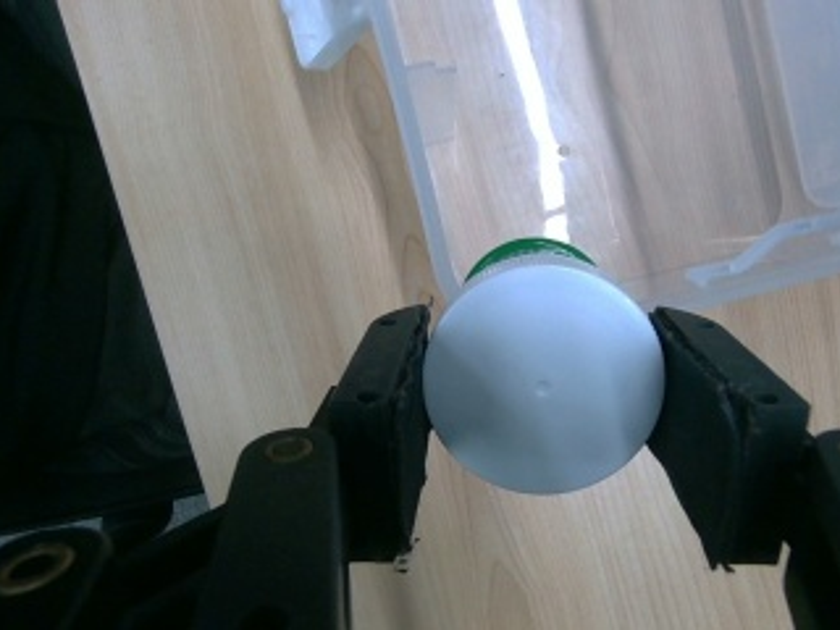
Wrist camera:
- What width must the gripper clear to close on the small white bottle? A rough figure will do.
- 4 cm
